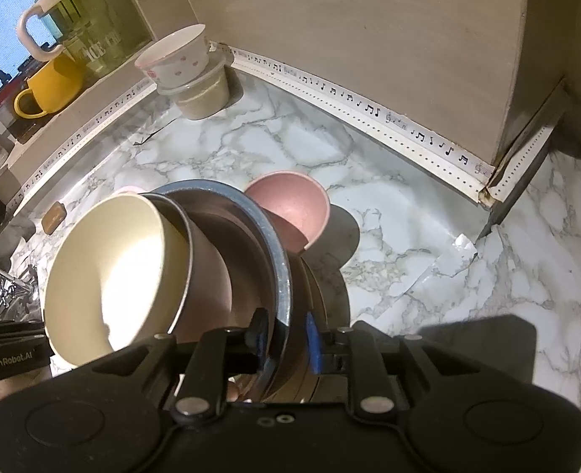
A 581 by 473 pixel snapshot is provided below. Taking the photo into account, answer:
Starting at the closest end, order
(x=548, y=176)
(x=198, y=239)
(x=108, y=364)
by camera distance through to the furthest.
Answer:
(x=108, y=364) → (x=198, y=239) → (x=548, y=176)

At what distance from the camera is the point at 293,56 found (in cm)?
30.8

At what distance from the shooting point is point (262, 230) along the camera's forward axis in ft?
0.541

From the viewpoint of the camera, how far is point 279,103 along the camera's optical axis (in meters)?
0.381

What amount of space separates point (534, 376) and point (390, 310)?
0.452 feet

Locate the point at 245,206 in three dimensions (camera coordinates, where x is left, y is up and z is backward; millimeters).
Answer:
(25, 17, -175)

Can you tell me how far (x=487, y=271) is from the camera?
8.91 inches

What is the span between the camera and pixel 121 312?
176 millimetres

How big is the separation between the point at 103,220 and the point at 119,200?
0.101ft

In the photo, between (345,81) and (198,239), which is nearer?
(198,239)

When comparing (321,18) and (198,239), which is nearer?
(198,239)

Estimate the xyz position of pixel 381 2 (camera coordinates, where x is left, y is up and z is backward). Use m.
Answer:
(-0.063, 0.161, -0.164)

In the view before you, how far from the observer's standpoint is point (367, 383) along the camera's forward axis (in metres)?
0.065

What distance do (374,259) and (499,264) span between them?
0.115m

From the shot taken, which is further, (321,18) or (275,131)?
(275,131)

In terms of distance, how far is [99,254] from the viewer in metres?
0.202

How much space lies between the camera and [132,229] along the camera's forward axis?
0.191m

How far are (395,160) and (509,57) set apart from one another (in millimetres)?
151

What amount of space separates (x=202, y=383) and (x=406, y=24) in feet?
0.736

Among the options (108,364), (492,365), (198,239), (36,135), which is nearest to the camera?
(108,364)

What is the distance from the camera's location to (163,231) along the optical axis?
0.143 m

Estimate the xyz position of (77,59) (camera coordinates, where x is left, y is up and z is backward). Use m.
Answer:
(0.341, 0.286, -0.354)

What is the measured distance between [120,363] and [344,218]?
24.4 cm
